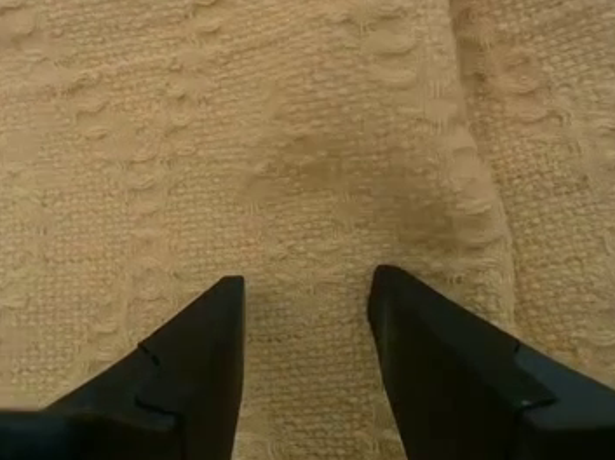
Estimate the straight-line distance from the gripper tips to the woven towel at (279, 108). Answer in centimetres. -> 4.0 centimetres
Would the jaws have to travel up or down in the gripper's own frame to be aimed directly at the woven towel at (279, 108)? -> up
